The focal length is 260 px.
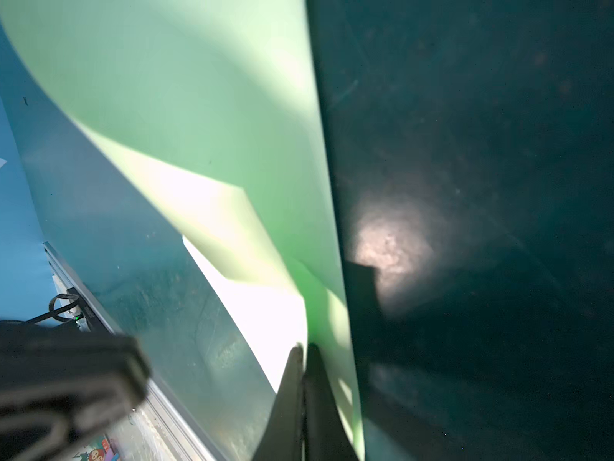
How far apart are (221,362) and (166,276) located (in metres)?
0.062

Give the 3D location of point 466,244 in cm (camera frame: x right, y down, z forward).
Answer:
(3.4, 0.3, 5.7)

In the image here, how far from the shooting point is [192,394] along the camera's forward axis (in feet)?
0.614

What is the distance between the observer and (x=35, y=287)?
1.738 ft

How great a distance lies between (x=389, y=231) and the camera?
0.067 m

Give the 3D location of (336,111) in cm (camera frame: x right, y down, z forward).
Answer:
(0.7, -2.9, 6.5)

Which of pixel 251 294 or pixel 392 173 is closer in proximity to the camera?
pixel 392 173

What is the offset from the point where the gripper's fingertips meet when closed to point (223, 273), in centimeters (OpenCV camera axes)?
(-3.5, -2.6, 2.4)

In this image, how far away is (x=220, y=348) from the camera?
0.470ft

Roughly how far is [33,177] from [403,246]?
584 mm

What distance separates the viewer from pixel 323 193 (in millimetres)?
74

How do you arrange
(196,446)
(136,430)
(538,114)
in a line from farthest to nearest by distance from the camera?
1. (136,430)
2. (196,446)
3. (538,114)

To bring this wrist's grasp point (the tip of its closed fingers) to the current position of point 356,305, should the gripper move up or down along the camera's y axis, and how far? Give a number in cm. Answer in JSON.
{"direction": "up", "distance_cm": 2.4}

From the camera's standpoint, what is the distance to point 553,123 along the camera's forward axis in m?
0.044

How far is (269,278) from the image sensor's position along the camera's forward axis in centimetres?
10.1

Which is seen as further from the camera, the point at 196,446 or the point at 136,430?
the point at 136,430

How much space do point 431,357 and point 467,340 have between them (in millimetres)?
11

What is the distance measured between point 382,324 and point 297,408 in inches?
1.21

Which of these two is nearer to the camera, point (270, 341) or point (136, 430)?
point (270, 341)

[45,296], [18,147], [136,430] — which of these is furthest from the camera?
[45,296]

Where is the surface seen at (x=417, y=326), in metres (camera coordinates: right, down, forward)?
(0.029, 0.023, 0.070)

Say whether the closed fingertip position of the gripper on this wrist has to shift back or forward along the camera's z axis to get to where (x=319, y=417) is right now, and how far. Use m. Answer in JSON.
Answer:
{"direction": "back", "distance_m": 0.031}

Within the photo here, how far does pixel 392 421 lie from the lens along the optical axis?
3.28 inches

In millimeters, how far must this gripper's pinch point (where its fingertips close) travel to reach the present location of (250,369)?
44

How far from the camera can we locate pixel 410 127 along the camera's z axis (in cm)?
5.7

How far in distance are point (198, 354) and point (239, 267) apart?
86 mm
